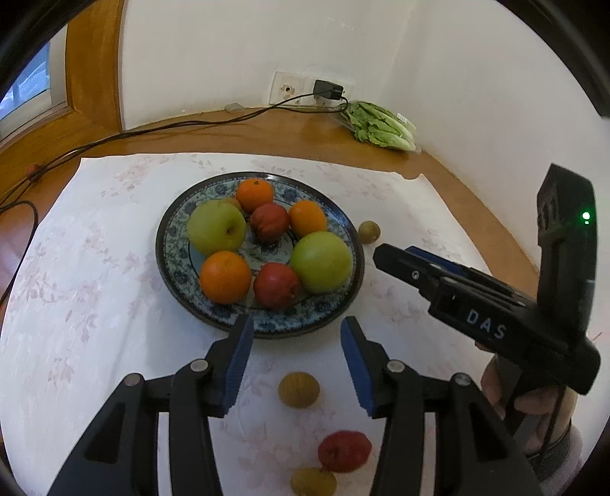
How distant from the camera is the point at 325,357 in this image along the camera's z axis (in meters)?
0.16

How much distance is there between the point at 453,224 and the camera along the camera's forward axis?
0.32 meters

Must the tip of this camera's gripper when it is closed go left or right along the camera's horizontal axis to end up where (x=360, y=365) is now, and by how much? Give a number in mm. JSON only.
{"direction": "right", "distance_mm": 25}

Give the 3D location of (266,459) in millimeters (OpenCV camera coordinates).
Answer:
(-18, 123, 105)

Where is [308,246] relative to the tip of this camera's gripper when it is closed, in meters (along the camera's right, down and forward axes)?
(0.009, -0.044, 0.029)

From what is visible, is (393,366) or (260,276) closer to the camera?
(393,366)

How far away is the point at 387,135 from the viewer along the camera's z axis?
0.44 m

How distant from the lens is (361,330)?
0.10 m

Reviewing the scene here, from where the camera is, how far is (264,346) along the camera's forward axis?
0.15m

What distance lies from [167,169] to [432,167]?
23.24 inches

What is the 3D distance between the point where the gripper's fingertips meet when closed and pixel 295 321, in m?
0.03

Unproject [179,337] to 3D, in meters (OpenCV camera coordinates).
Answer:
(-0.078, 0.052, 0.139)

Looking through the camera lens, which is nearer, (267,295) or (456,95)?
(267,295)

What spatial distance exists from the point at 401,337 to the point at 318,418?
10.0 centimetres

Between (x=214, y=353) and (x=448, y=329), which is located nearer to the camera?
(x=214, y=353)

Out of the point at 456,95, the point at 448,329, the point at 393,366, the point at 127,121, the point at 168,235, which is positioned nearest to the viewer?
the point at 393,366

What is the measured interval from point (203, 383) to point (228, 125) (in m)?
0.42

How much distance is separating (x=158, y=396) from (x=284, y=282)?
0.333 ft

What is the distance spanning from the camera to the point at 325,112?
0.42 m

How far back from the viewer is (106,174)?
0.21 meters

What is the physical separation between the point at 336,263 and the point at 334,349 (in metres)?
0.06

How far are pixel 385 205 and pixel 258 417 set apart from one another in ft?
0.94

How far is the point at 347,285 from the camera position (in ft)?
0.60

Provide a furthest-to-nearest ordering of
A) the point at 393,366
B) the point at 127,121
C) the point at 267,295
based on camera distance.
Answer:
the point at 127,121 → the point at 267,295 → the point at 393,366

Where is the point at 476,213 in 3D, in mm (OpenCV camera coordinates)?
(428, -112, 424)

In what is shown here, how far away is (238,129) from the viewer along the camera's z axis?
0.36 metres

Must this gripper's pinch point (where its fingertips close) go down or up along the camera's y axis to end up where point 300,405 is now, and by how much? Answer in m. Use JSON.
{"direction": "down", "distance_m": 0.051}
